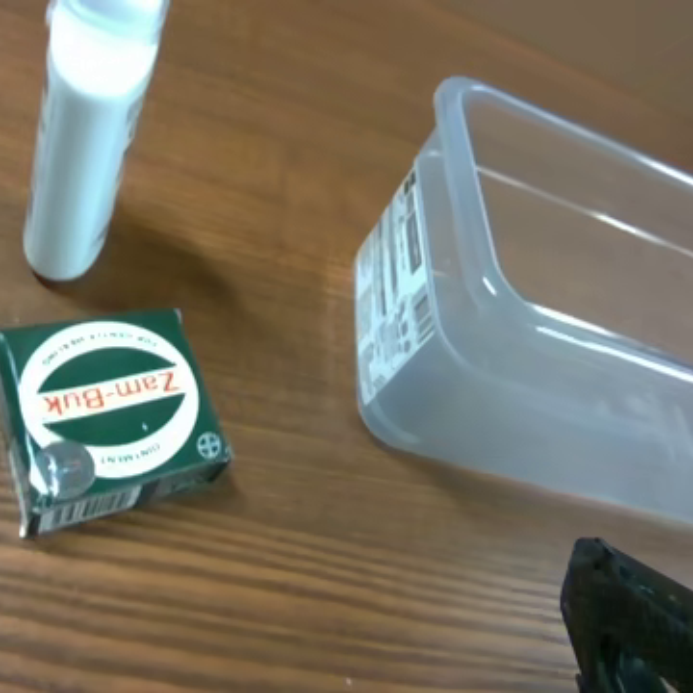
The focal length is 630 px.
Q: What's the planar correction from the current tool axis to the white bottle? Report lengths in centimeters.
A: 4.6 to the left, 7.6 up
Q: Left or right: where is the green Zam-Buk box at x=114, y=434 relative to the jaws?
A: left
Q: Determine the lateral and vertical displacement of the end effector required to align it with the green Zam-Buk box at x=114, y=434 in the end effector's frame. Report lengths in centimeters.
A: 4.5 to the left, 3.4 down
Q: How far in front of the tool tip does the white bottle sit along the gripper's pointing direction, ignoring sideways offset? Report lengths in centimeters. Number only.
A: 12.8
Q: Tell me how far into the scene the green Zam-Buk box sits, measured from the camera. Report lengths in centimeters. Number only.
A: 18.8
